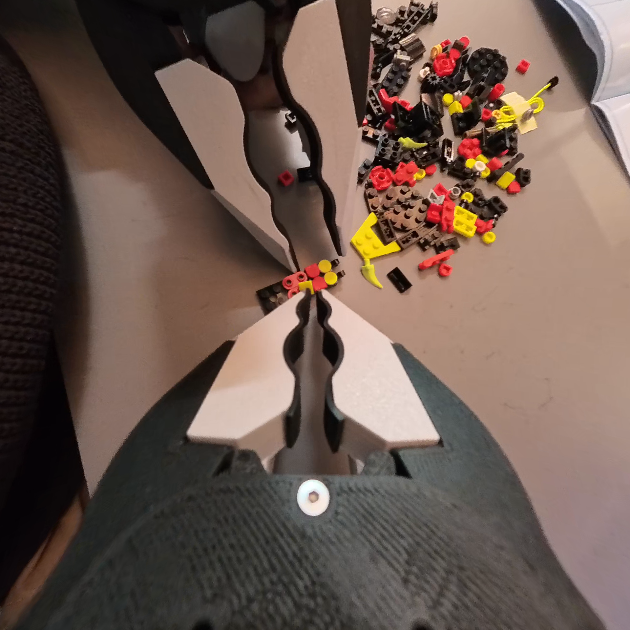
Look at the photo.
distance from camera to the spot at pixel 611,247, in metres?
0.194 metres
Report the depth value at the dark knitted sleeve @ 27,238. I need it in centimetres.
11.5 centimetres
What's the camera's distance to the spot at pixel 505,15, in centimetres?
21.8 centimetres
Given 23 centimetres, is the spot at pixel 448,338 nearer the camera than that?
yep
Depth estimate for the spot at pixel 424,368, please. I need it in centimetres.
8.4 centimetres
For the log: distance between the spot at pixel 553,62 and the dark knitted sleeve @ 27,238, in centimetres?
37.7 centimetres
